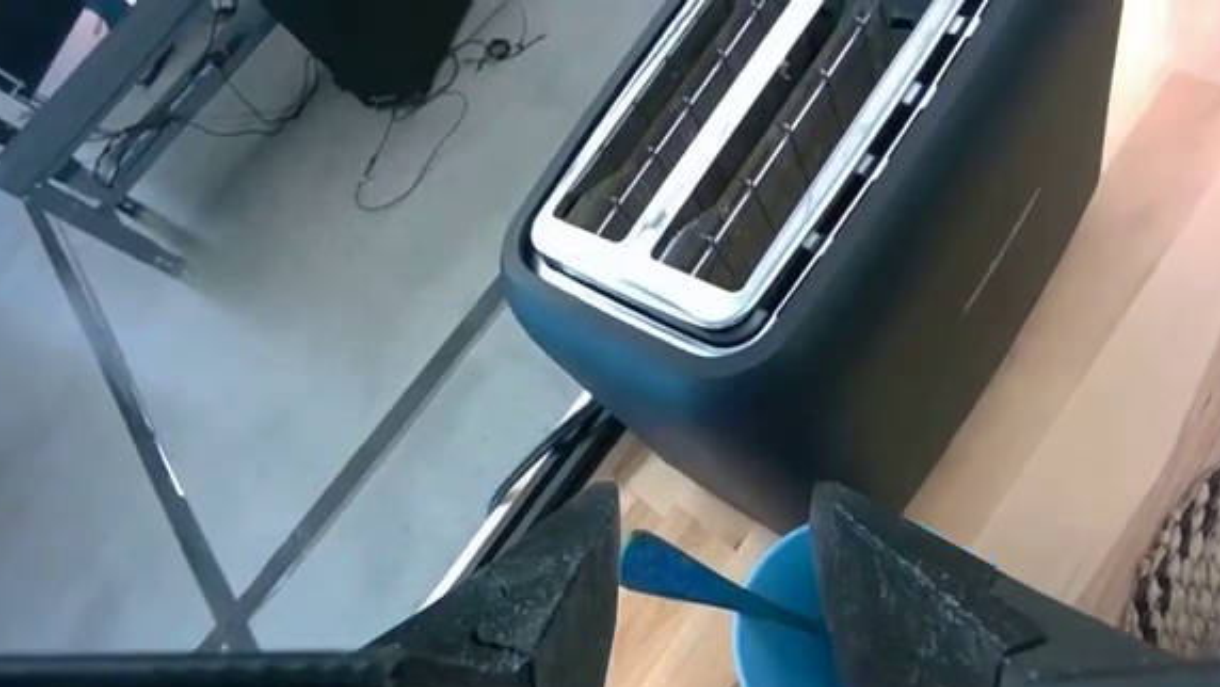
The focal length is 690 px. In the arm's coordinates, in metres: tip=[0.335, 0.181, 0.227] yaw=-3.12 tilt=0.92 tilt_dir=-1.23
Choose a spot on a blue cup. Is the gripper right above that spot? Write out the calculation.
Blue cup: at (820, 681)
Going straight down, the gripper lands at: (893, 675)
Gap right in the picture ≈ -0.020 m
Gap up in the picture ≈ -0.007 m
Picture right, in the arm's axes = (cos(yaw), sin(yaw)) = (cos(-3.12), sin(-3.12)) = (-1.000, -0.022)
Picture up, in the arm's axes = (-sin(yaw), cos(yaw)) = (0.022, -1.000)
Move = gap right × picture right + gap up × picture up = -0.020 × (-1.000, -0.022) + (-0.007) × (0.022, -1.000) = (0.020, 0.007) m
Goal = tip + move = (0.335, 0.181) + (0.020, 0.007) = (0.355, 0.188) m
Distance to move = √(0.020² + 0.007²) = 0.021 m
Lined up (within 0.02 m)? 0.021 ≥ 0.02, so no
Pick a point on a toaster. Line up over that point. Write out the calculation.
Toaster: at (820, 237)
Going straight down, the gripper lands at: (893, 675)
Gap right in the picture ≈ 0.017 m (measured parallel to the ground, though from here the point appears left of the landing spot)
Gap up in the picture ≈ 0.094 m
Picture right, in the arm's axes = (cos(yaw), sin(yaw)) = (cos(-3.12), sin(-3.12)) = (-1.000, -0.022)
Picture up, in the arm's axes = (-sin(yaw), cos(yaw)) = (0.022, -1.000)
Move = gap right × picture right + gap up × picture up = 0.017 × (-1.000, -0.022) + 0.094 × (0.022, -1.000) = (-0.015, -0.094) m
Goal = tip + move = (0.335, 0.181) + (-0.015, -0.094) = (0.320, 0.087) m
Distance to move = √((-0.015)² + (-0.094)²) = 0.095 m
Lined up to begin with (within 0.02 m)? 0.095 ≥ 0.02, so no
